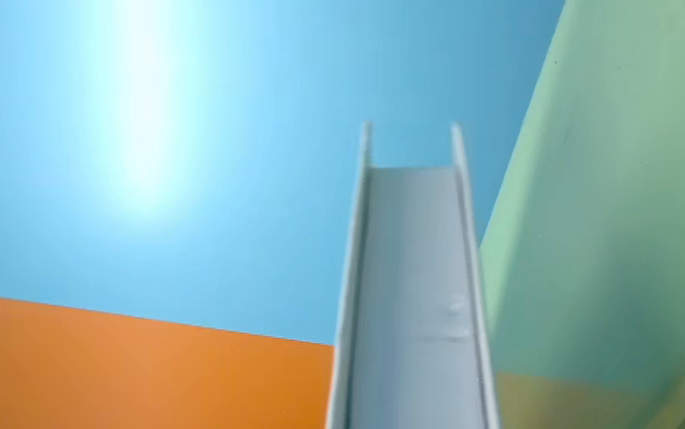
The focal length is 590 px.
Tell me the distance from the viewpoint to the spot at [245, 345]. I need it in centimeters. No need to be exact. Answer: 53 centimeters
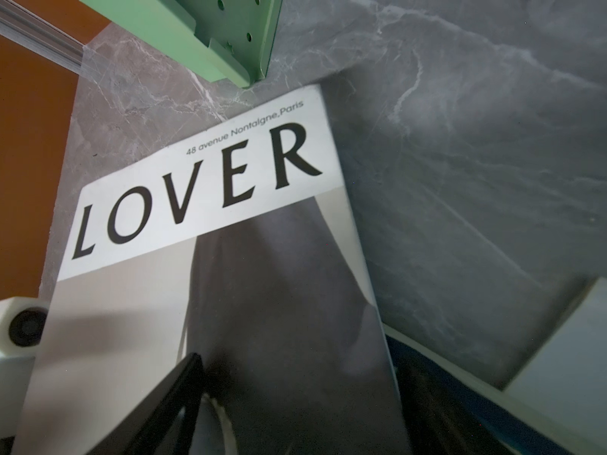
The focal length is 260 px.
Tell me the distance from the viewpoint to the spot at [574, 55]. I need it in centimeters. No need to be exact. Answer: 11 centimeters
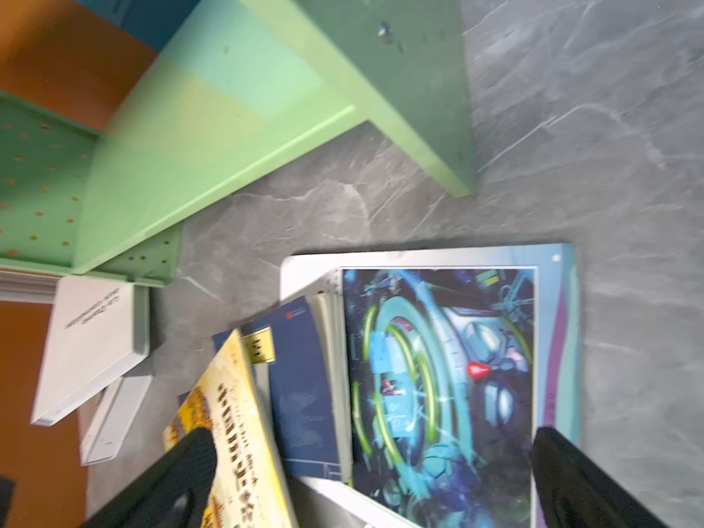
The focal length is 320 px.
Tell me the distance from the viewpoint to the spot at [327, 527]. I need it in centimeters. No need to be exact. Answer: 26 centimeters
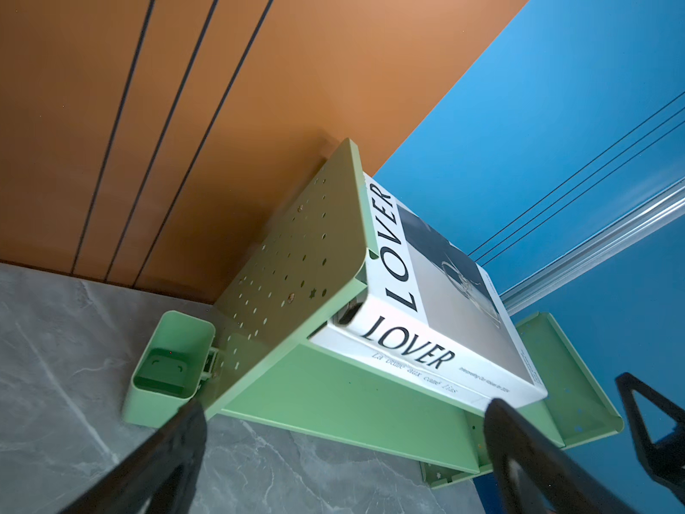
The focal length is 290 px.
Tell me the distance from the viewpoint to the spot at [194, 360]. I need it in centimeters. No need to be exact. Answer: 38 centimeters
